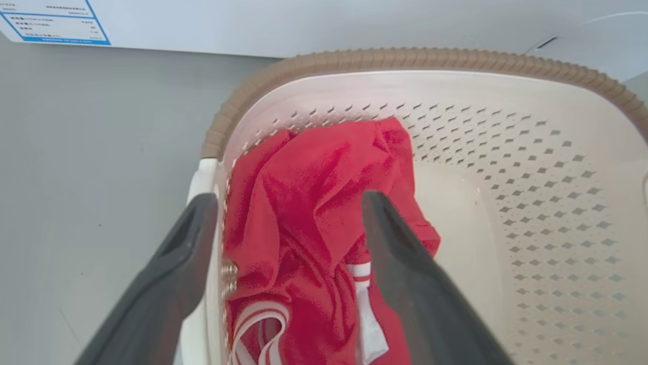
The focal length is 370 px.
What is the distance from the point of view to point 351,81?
0.199m

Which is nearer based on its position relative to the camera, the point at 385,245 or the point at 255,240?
the point at 385,245

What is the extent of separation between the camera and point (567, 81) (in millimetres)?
237

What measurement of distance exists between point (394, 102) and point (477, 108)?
67mm

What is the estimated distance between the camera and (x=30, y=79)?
27.0 cm

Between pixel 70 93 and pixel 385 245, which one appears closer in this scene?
pixel 385 245

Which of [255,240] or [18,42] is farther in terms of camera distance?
[18,42]

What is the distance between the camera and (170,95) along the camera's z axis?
29.6cm

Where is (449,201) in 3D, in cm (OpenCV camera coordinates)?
(10.8, 1.6, 33.0)

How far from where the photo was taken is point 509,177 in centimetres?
32.1

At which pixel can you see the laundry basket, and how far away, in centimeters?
[430, 59], 20.3 centimeters

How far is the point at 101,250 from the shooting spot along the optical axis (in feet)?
0.871

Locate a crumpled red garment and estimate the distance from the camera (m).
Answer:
(303, 227), 0.219 m

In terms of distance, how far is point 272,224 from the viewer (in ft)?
0.677

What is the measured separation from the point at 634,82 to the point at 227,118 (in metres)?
0.490

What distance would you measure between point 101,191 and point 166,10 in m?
0.147

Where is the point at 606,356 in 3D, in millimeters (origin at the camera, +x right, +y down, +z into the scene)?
(189, 117, 263)

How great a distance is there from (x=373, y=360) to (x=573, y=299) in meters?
0.167

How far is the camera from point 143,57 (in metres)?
0.294
